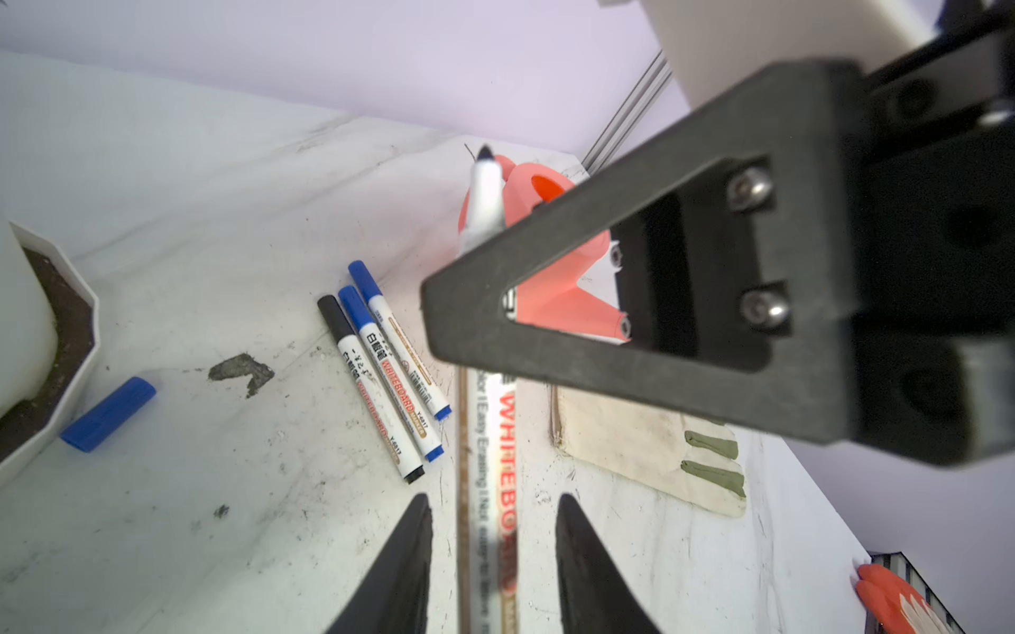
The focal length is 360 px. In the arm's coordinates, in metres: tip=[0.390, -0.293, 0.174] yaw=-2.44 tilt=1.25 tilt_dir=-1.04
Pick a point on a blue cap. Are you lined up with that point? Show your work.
Blue cap: pixel (361, 276)
Going straight down, the gripper lands at: (495, 518)
Error right in the picture ≈ -0.053 m
Error up in the picture ≈ 0.189 m
Picture right, in the arm's axes = (cos(yaw), sin(yaw)) = (cos(-2.44), sin(-2.44)) = (-0.764, -0.645)
Picture up, in the arm's axes = (-sin(yaw), cos(yaw)) = (0.645, -0.764)
Move = error right × picture right + error up × picture up = -0.053 × (-0.764, -0.645) + 0.189 × (0.645, -0.764) = (0.162, -0.110) m
New position = tip + move = (0.390, -0.293) + (0.162, -0.110) = (0.552, -0.403) m
Distance to move = √(0.162² + (-0.110)²) = 0.196 m
Lined up (within 0.02 m)? 0.196 ≥ 0.02, so no
